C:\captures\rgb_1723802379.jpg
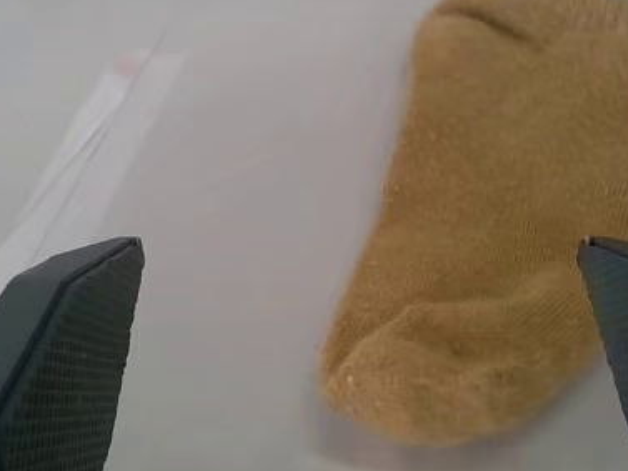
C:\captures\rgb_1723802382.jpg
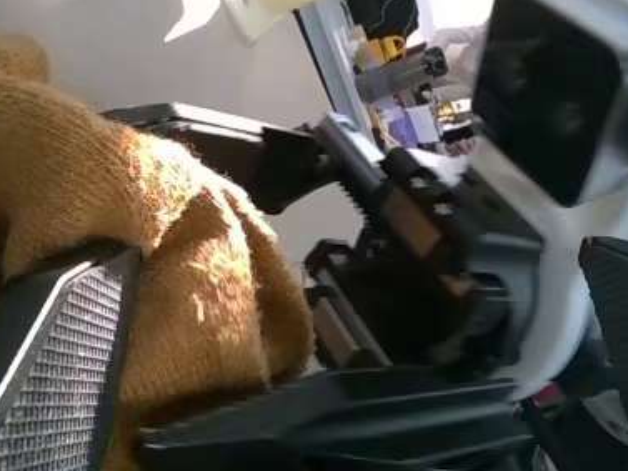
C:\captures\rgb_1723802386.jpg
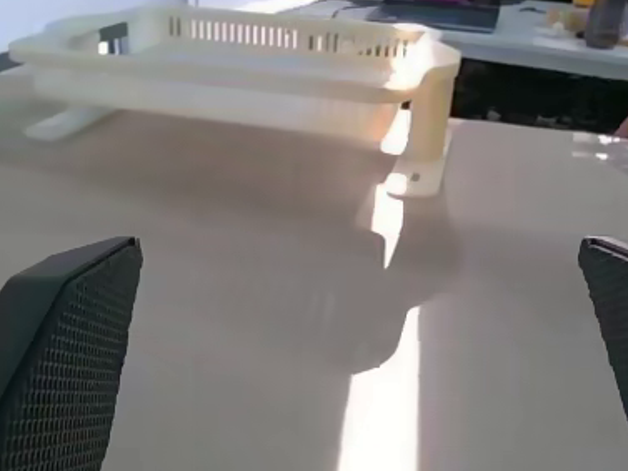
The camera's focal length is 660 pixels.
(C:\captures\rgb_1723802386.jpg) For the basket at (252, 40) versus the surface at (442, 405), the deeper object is the basket at (252, 40).
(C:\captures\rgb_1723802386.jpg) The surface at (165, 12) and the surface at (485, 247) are 46.9 cm apart.
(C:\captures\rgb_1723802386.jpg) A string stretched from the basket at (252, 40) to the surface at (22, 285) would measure 67.8 cm.
